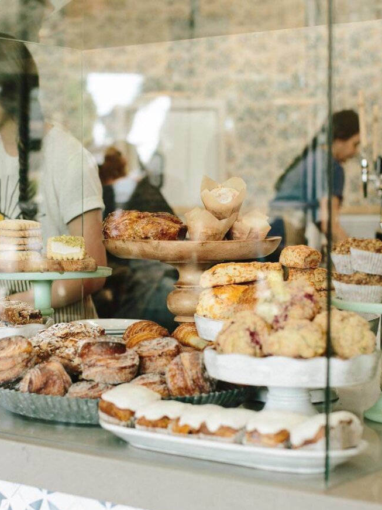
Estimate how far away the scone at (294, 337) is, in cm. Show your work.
Opposite edges: (263, 343), (325, 343)
Physical size: about 9.0 cm
Size in the image = 325 - 263 = 62 px
Focal length: about 790 px
Distance = focal length * physical size / size in the image = 790 * 9.0 / 62 = 114.7 cm
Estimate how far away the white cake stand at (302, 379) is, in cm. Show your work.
Opposite edges: (205, 368), (376, 371)
Physical size: about 25.0 cm
Size in the image = sqrt((376 - 205)^2 + (371 - 368)^2) = 171 px
Distance = focal length * physical size / size in the image = 790 * 25.0 / 171 = 115.5 cm
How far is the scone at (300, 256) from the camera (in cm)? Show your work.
Opposite edges: (279, 255), (321, 258)
Physical size: about 7.1 cm
Size in the image = sqrt((321 - 279)^2 + (258 - 255)^2) = 42 px
Distance = focal length * physical size / size in the image = 790 * 7.1 / 42 = 133.5 cm
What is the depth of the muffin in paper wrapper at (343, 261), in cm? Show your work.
Opposite edges: (331, 260), (351, 260)
Physical size: about 3.3 cm
Size in the image = 351 - 331 = 20 px
Distance = focal length * physical size / size in the image = 790 * 3.3 / 20 = 130.3 cm
